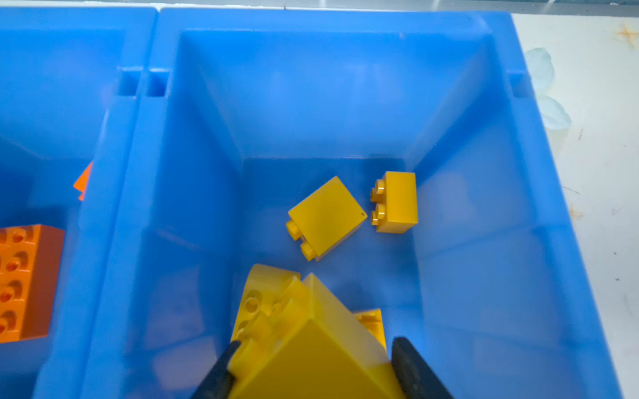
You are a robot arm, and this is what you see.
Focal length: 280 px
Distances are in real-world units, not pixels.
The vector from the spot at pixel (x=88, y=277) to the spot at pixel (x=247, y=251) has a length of 111 mm.
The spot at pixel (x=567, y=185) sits 229 mm from the camera.
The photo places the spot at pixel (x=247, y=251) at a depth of 194 mm.
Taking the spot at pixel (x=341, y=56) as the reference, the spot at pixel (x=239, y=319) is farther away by 37 mm.
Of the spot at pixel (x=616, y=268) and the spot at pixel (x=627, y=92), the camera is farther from the spot at pixel (x=627, y=92).
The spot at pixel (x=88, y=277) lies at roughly 85 mm from the camera.
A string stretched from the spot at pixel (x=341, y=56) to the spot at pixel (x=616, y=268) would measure 247 mm.
